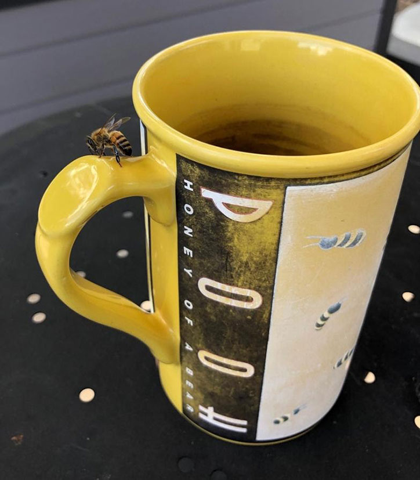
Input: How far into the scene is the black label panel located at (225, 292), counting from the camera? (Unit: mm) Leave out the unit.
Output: 280
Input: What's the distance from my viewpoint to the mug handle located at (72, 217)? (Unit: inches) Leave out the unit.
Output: 10.4
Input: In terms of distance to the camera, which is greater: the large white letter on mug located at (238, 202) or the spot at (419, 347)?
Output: spot at (419, 347)
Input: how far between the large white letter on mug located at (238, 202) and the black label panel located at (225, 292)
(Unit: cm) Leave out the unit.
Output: 3.7
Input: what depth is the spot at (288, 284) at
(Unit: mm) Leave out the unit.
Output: 275
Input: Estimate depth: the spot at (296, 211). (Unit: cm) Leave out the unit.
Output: 25.8
